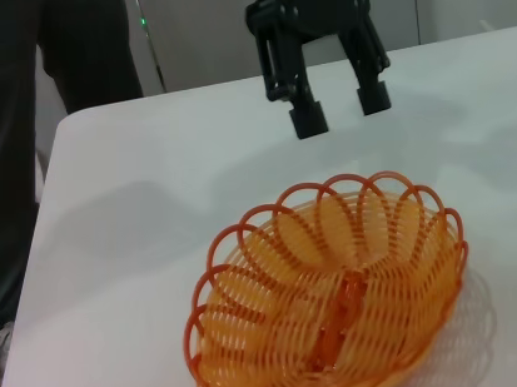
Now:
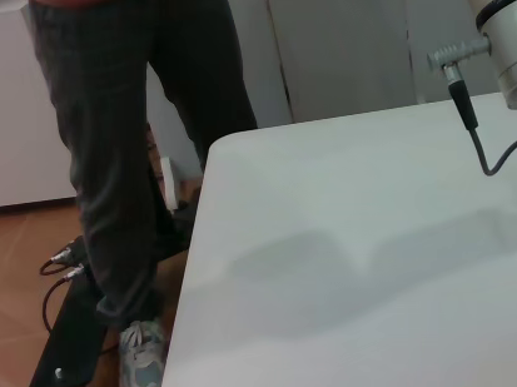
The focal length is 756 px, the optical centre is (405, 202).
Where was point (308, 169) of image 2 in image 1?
[168, 141]
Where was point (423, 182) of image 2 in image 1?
[291, 147]
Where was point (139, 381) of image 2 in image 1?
hidden
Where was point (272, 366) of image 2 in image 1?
[129, 344]
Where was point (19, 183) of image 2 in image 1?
out of view
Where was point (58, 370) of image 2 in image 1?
out of view
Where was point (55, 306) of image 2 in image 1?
out of view
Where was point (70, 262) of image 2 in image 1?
out of view
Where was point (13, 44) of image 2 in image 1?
out of view
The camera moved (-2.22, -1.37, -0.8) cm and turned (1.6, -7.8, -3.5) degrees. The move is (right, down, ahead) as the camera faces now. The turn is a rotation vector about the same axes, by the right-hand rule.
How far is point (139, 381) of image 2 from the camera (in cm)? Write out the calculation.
Match in image 1: hidden, so can't triangulate
Depth by eye ≈ 148.9 cm
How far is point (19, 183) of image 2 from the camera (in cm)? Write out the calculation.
Match in image 1: out of view, so can't triangulate
Depth by eye ≈ 210.9 cm
